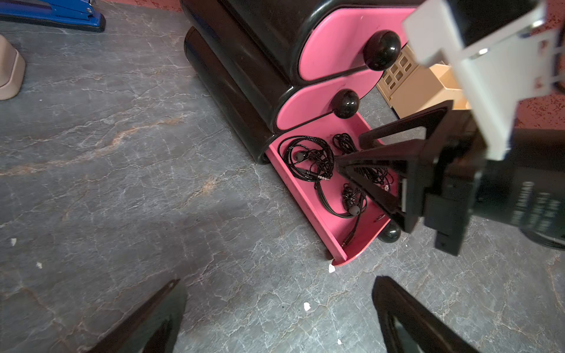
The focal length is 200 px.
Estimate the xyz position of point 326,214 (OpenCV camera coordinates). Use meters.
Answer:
(0.058, 0.047, 0.251)

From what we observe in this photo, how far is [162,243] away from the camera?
19.3 centimetres

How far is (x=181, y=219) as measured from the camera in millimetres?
208

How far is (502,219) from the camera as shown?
119mm

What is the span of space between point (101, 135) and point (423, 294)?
0.425 meters

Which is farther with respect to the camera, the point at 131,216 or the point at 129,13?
the point at 129,13

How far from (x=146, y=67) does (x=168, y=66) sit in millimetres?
30

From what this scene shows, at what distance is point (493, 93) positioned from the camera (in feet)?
0.327

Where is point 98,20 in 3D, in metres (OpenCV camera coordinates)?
(-0.265, -0.210, 0.288)

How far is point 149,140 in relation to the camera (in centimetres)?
23.8

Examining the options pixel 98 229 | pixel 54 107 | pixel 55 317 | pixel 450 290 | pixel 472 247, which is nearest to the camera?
pixel 55 317

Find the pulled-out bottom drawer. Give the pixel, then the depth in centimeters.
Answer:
(290, 184), 23.1 centimeters

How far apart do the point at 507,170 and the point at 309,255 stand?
0.177 metres

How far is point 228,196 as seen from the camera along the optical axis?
0.769ft

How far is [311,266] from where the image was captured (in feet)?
0.737

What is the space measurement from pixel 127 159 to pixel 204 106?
11.8 centimetres

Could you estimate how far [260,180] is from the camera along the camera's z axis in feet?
0.847

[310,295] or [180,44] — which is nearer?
[310,295]
